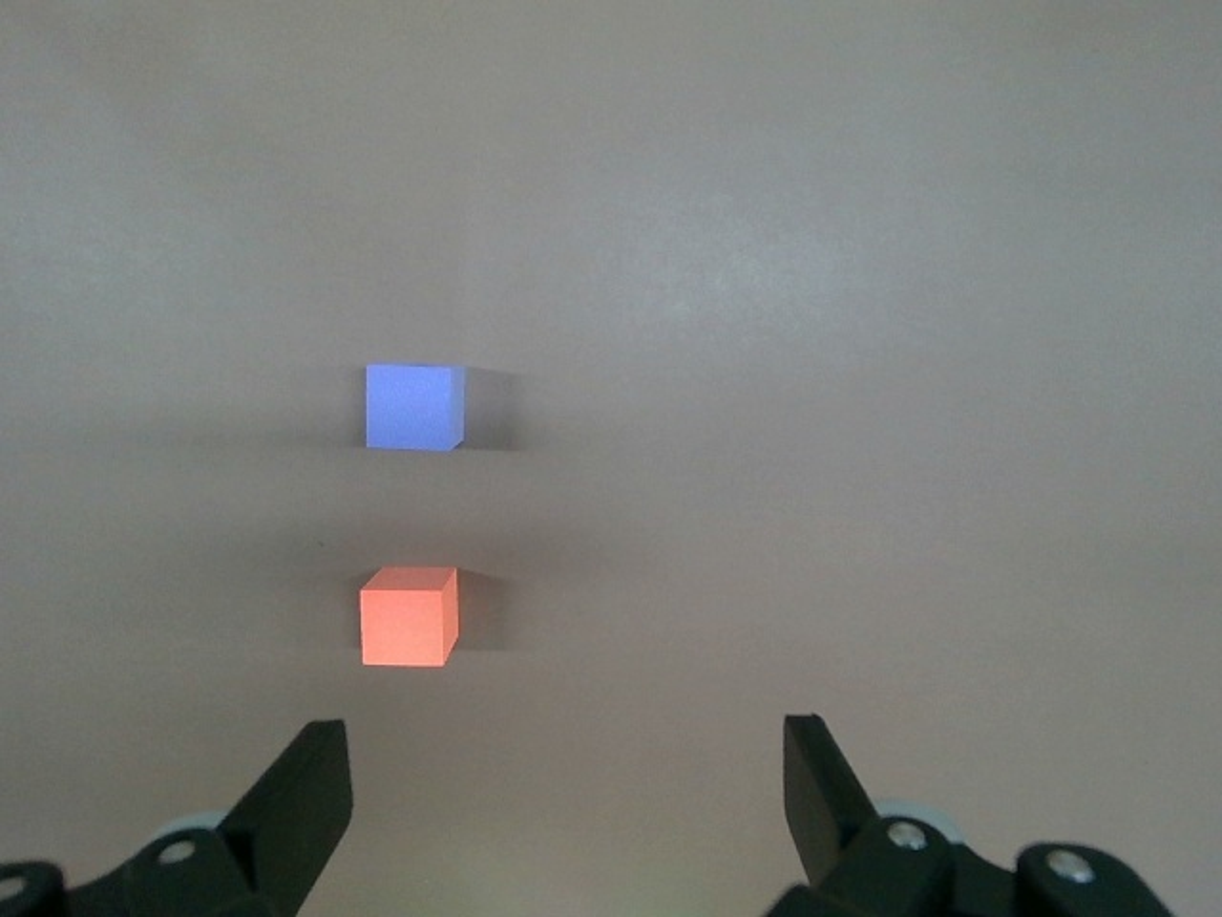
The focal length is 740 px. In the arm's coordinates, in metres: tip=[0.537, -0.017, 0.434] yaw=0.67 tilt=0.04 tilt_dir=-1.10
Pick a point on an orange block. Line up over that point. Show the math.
Orange block: pixel (409, 602)
Where the gripper would land: (600, 453)
Gap right in the image ~ -0.143 m
Gap up in the image ~ -0.103 m
Image right, in the arm's axes = (cos(yaw), sin(yaw)) = (cos(0.67), sin(0.67)) = (0.784, 0.621)
Image up, in the arm's axes = (-sin(yaw), cos(yaw)) = (-0.621, 0.784)
Move = gap right * image right + gap up * image up = -0.143 * (0.784, 0.621) + (-0.103) * (-0.621, 0.784) = (-0.048, -0.170) m
Target = tip + move = (0.537, -0.017) + (-0.048, -0.170) = (0.489, -0.187) m
Distance to move = sqrt((-0.048)**2 + (-0.170)**2) = 0.177 m
Already lined up (within 0.02 m)? 0.177 >= 0.02, so no
